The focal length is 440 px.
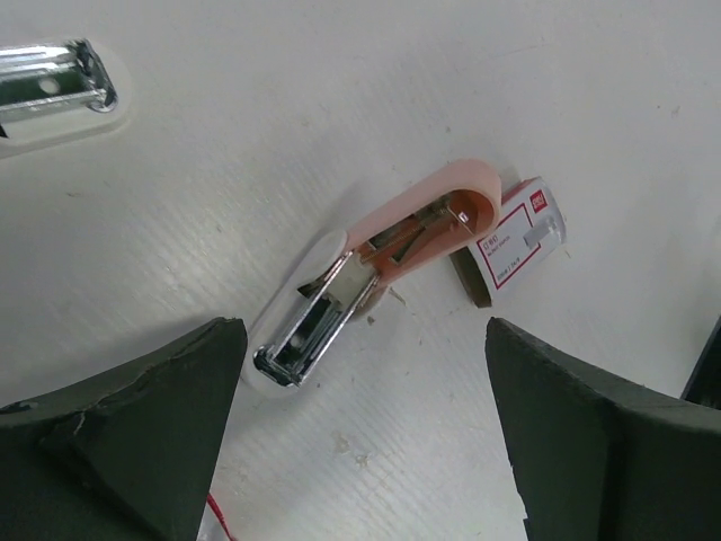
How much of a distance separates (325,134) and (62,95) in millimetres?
91

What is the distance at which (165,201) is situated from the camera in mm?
150

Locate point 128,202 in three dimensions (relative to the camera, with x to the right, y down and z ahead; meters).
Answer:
(-0.077, -0.024, 0.145)

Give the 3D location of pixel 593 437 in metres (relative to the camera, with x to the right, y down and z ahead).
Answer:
(0.042, 0.029, 0.079)

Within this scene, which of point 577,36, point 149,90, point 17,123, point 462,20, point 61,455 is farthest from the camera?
point 577,36

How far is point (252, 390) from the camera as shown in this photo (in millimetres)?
165

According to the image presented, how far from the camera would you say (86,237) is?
0.454 feet

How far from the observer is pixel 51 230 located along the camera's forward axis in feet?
0.439

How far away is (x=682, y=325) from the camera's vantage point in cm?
33.3

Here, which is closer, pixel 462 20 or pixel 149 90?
pixel 149 90

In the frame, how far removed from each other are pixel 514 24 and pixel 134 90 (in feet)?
0.659

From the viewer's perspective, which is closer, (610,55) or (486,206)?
(486,206)

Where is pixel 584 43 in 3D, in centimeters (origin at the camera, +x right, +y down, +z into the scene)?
(14.0, -14.5, 27.3)

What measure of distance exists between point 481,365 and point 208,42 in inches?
7.37

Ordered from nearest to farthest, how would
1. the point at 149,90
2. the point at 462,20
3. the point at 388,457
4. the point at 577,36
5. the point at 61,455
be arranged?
the point at 61,455 < the point at 149,90 < the point at 388,457 < the point at 462,20 < the point at 577,36

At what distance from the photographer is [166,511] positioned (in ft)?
0.315

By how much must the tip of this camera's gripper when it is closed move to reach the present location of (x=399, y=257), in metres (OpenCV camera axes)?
(0.014, -0.024, 0.009)

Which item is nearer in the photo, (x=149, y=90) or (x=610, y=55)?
(x=149, y=90)

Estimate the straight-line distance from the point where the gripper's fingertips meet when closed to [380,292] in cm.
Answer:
3.5

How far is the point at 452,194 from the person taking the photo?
0.446ft

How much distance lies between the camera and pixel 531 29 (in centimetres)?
24.8

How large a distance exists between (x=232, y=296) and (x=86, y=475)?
0.096 m

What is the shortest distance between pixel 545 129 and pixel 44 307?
9.99 inches

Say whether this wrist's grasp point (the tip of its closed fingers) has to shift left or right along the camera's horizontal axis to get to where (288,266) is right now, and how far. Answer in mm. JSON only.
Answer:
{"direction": "left", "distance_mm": 28}

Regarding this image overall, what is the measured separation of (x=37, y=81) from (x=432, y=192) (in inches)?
4.59

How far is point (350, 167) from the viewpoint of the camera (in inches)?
7.39

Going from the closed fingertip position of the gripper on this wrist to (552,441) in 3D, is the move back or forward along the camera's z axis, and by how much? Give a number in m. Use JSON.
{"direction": "back", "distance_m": 0.053}
